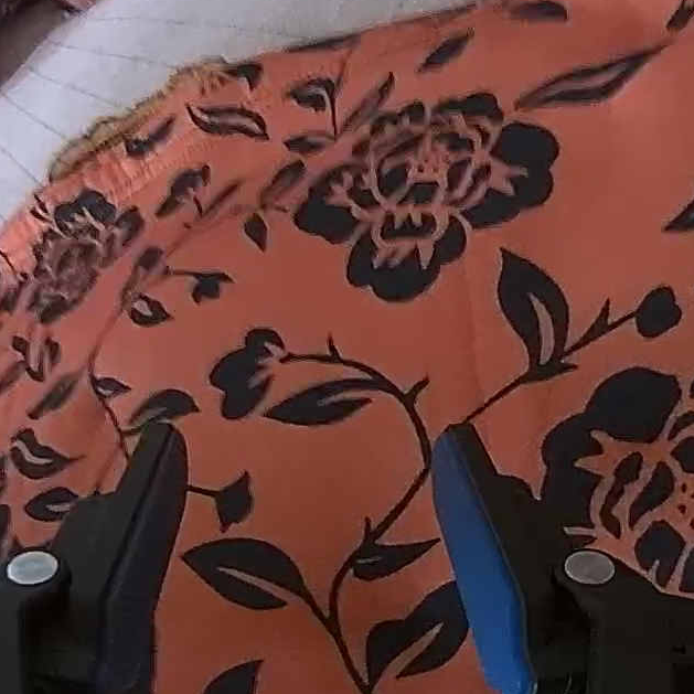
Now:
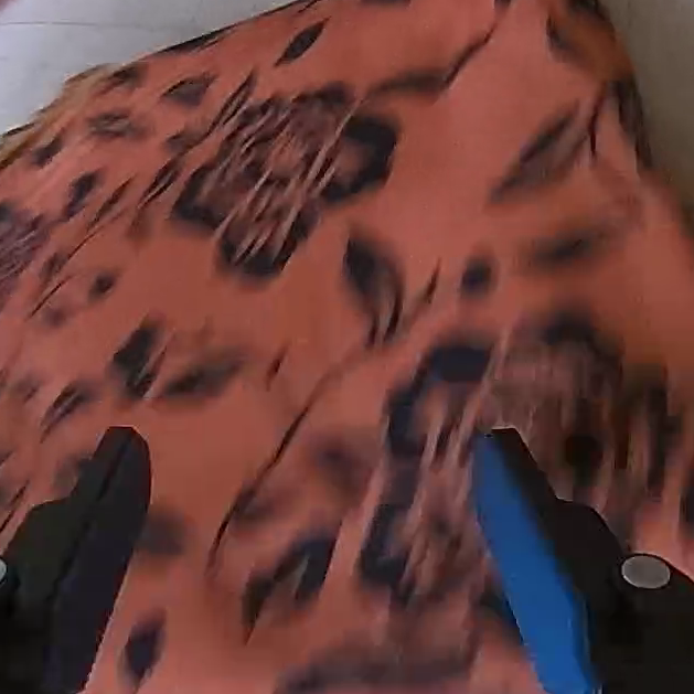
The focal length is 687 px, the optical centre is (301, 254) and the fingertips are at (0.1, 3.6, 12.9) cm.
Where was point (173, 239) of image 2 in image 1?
[296, 244]
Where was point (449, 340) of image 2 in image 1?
[621, 378]
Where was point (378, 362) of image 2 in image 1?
[538, 396]
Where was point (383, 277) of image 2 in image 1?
[544, 303]
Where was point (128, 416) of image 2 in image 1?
[232, 432]
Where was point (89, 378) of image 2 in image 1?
[187, 385]
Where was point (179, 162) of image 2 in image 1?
[303, 164]
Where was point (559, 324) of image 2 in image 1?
out of view
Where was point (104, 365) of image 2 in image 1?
[206, 372]
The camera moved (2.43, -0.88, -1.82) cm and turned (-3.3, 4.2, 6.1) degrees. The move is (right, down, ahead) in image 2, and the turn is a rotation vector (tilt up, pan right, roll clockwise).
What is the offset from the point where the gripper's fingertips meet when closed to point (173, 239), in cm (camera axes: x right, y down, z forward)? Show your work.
In image 1: (296, 244)
Lens distortion: small
With the camera's turn undone = (296, 244) rotated by (3.3, -4.2, -6.1) degrees = (242, 208)
Parallax in x = 242 - 173 = 69 px
Pixels from centre = 242 - 301 = -59 px
Depth = (focal length * move right - pixels from centre * move ahead) / parallax = (687 * 2.43 - (-59) * (-1.82)) / 69 = (1669.41 - 107.38) / 69 = 1562.03 / 69 = 22.6 cm
Right of the camera = (x - centre x) * depth / focal length = (173 - 301) * 22.6 / 687 = -4.2 cm
Down from the camera = (y - centre y) * depth / focal length = (239 - 254) * 22.6 / 687 = -0.5 cm
From the fingertips = (right, down, depth) - fingertips = (-4.2, -0.5, 22.6) - (0.1, 3.6, 12.9) = (-4.3, -4.1, 9.7) cm
Between the fingers? no
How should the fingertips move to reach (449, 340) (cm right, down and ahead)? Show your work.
In image 1: (621, 378)
Lens distortion: too large to triangulate
Depth: about 15.1 cm
Right of the camera = (x - centre x) * depth / focal length = (449 - 301) * 15.1 / 687 = 3.3 cm
Down from the camera = (y - centre y) * depth / focal length = (340 - 254) * 15.1 / 687 = 1.9 cm
From the fingertips = (right, down, depth) - fingertips = (3.3, 1.9, 15.1) - (0.1, 3.6, 12.9) = (3.2, -1.7, 2.2) cm
Between the fingers? no
